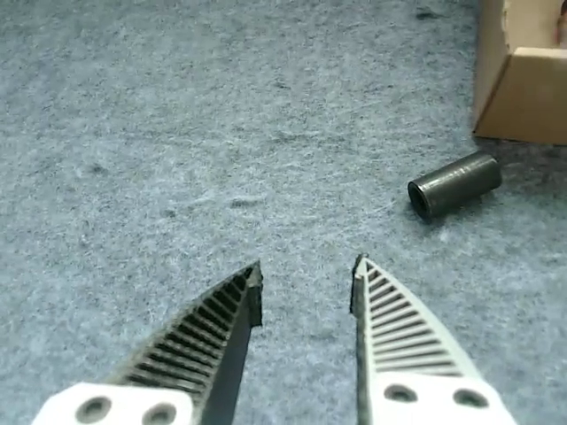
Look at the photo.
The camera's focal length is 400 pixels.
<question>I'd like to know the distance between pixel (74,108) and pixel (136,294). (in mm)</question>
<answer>129 mm</answer>
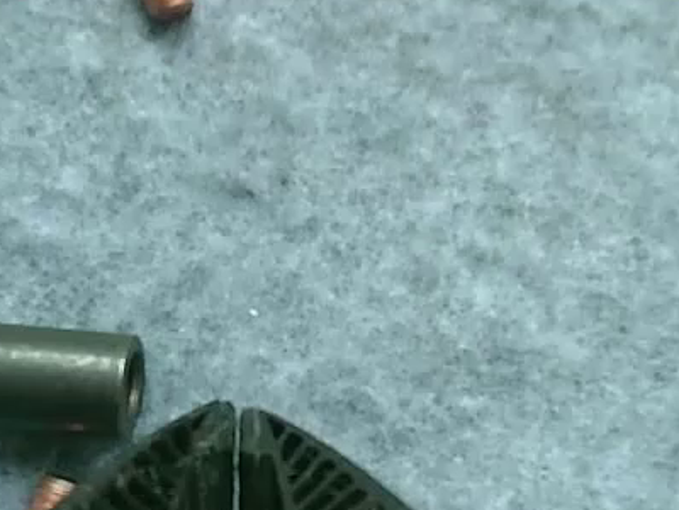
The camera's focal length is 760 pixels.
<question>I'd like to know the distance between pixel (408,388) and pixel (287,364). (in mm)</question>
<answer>22 mm</answer>
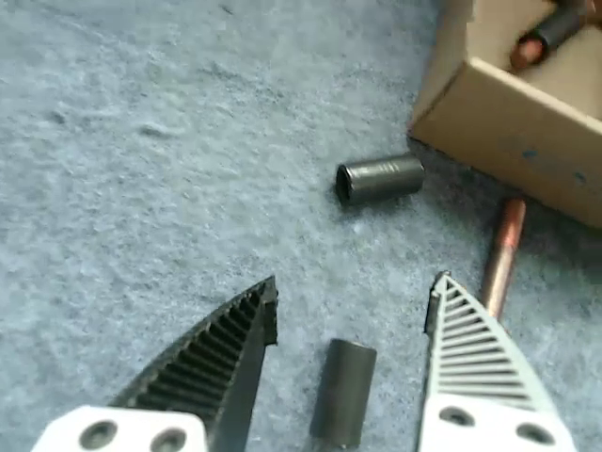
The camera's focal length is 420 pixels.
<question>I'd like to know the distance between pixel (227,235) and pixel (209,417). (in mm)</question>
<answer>96 mm</answer>
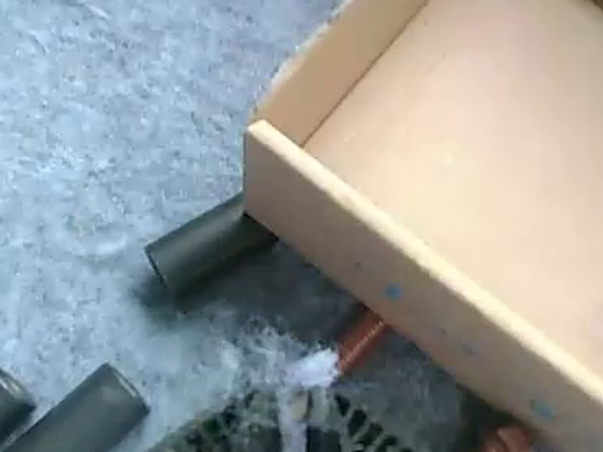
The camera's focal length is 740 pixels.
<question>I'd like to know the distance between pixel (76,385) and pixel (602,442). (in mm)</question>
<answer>135 mm</answer>
